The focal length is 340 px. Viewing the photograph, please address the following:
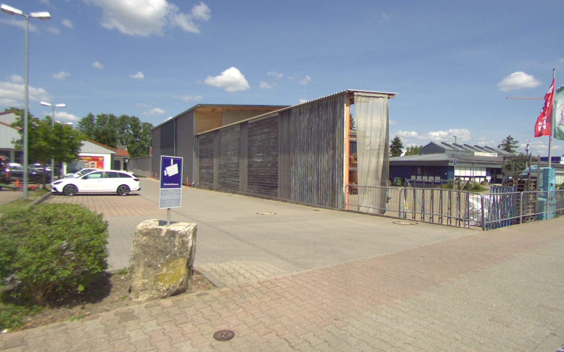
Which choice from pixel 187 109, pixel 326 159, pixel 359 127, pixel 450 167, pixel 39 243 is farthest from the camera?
pixel 450 167

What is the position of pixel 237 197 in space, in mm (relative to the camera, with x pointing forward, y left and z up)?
(21266, 2744, -1283)

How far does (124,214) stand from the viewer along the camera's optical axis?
1166 centimetres

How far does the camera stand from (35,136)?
19.4 meters

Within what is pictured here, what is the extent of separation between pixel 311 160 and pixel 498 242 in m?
9.99

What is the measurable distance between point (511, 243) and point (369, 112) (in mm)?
8474

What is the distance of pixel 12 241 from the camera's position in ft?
10.4

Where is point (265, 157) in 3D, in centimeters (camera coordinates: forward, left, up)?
(2076, 100, 105)

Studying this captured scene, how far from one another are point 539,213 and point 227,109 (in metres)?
27.7

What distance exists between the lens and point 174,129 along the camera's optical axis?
131 feet

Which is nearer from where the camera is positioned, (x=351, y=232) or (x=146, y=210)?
(x=351, y=232)

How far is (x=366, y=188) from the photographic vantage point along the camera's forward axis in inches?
563

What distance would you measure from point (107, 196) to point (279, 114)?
10820 millimetres

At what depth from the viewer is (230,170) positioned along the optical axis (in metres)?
25.7

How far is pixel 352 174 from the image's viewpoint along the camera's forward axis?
582 inches

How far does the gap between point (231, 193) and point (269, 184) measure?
5.04m

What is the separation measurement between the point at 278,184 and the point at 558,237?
1321cm

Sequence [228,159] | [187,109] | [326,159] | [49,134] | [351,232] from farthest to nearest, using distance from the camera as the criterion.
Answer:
[187,109] → [228,159] → [49,134] → [326,159] → [351,232]

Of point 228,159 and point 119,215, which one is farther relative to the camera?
point 228,159

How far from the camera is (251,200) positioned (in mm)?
19345

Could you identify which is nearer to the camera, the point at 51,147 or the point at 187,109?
the point at 51,147

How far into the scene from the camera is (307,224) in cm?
1009

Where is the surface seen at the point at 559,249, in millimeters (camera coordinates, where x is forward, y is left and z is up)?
(6807, -5713, -1456)
